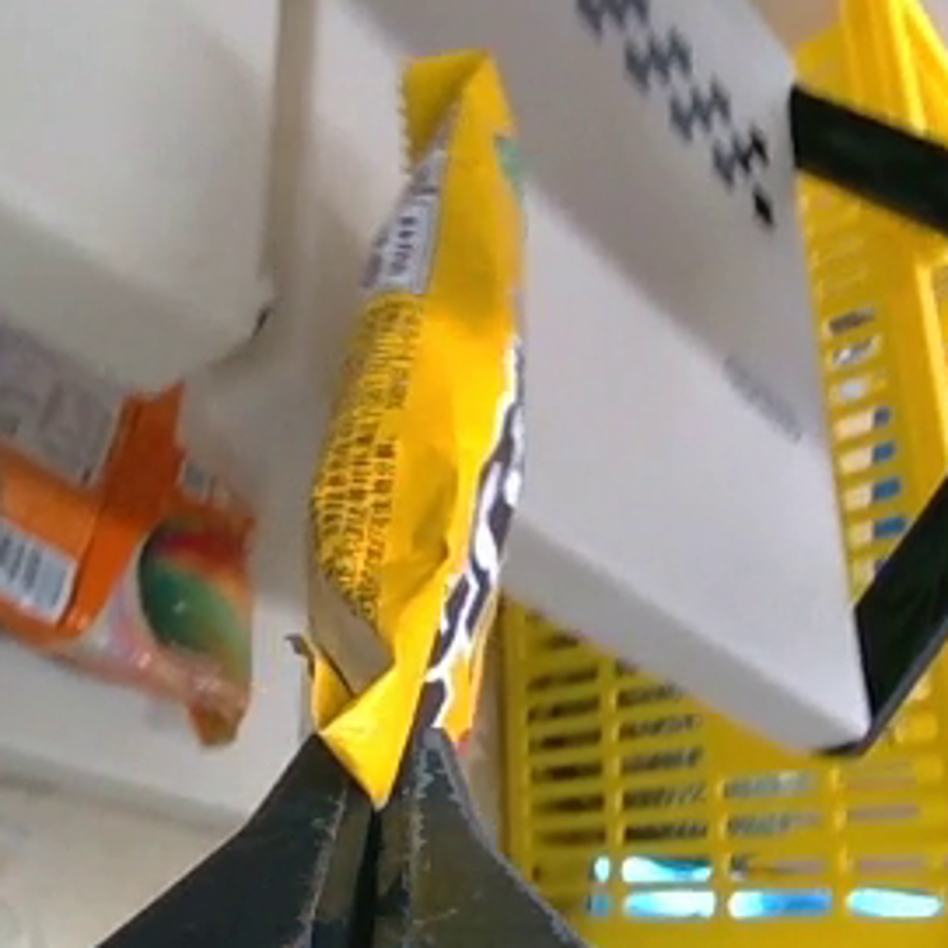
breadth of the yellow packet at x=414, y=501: 22 millimetres.
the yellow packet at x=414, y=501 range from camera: 137 millimetres.
